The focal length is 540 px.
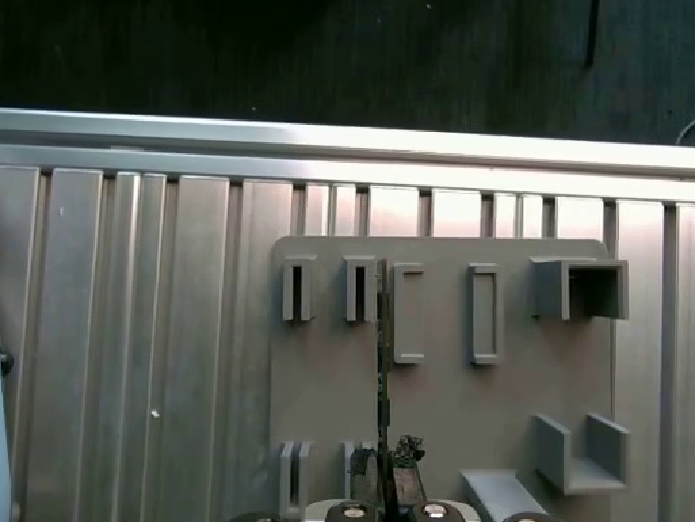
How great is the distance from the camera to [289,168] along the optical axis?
334 millimetres

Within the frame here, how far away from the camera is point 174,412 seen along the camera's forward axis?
32.7 cm

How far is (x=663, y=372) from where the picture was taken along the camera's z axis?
33.6 centimetres

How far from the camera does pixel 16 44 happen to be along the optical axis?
1.134 metres

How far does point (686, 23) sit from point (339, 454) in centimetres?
134.2

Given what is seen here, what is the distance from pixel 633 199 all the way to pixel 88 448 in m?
0.373

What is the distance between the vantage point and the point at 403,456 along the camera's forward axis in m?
0.151

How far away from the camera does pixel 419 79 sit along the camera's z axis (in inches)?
45.50

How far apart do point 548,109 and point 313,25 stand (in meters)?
0.545

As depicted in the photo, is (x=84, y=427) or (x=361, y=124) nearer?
(x=84, y=427)

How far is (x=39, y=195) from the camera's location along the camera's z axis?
1.087 ft

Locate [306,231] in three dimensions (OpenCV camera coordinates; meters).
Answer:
(-0.025, -0.019, 0.332)

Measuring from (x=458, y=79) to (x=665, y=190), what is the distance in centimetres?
89.2

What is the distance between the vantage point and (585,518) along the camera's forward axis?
12.89 inches

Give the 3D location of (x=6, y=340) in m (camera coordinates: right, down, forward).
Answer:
(-0.207, 0.048, 0.324)

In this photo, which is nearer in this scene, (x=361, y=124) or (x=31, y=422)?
(x=31, y=422)

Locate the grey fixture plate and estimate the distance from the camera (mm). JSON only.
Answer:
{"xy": [512, 402], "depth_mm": 327}

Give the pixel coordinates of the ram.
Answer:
[384,364]
